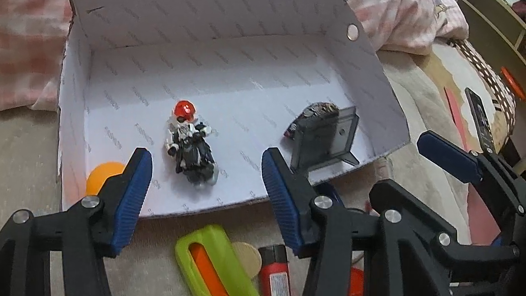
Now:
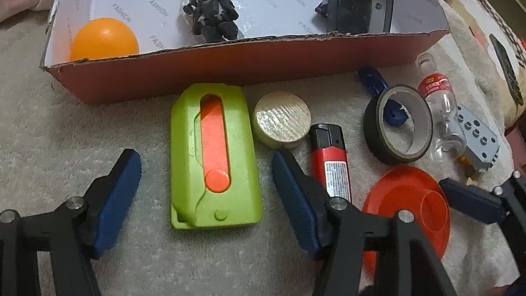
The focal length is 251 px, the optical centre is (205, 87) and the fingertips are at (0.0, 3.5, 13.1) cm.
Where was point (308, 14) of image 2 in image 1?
[278, 135]
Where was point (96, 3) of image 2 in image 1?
[89, 124]
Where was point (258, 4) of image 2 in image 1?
[233, 131]
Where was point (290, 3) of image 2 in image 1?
[263, 126]
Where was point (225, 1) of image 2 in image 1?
[203, 145]
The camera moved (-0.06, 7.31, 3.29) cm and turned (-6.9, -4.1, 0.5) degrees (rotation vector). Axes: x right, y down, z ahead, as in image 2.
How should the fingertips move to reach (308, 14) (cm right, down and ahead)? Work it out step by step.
In image 1: (278, 135)
Lens distortion: too large to triangulate
Depth ≈ 17.6 cm
Right of the camera ≈ 8.0 cm
Down from the camera ≈ -5.7 cm
From the fingertips = (right, down, depth) - fingertips = (8.0, -5.7, 17.6) - (0.0, 3.5, 13.1) = (8.0, -9.2, 4.5) cm
Would closing now pinch that exact spot? no
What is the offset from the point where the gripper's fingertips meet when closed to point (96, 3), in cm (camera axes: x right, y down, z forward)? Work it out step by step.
In image 1: (89, 124)
Lens distortion: too large to triangulate
Depth ≈ 17.4 cm
Right of the camera ≈ -8.5 cm
Down from the camera ≈ -6.5 cm
From the fingertips = (right, down, depth) - fingertips = (-8.5, -6.5, 17.4) - (0.0, 3.5, 13.1) = (-8.5, -10.0, 4.3) cm
Would closing now pinch that exact spot? no
